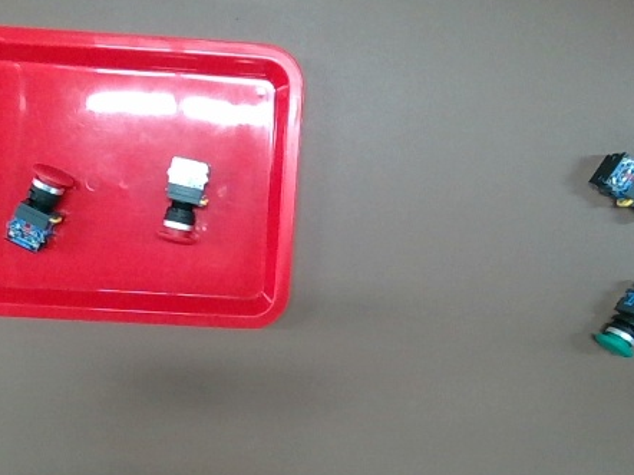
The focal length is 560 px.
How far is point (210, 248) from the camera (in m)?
0.559
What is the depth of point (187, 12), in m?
0.515
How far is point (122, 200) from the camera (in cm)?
54.7
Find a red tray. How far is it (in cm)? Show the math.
Location: (92, 105)
Edges: (104, 319), (120, 36)
Span in pixels = √((120 - 104)² + (319 - 36)²) = 283 px
Physical span ≈ 26.0 cm
Depth = focal length × physical span / span in pixels = 560 × 26.0 / 283 = 51.4 cm
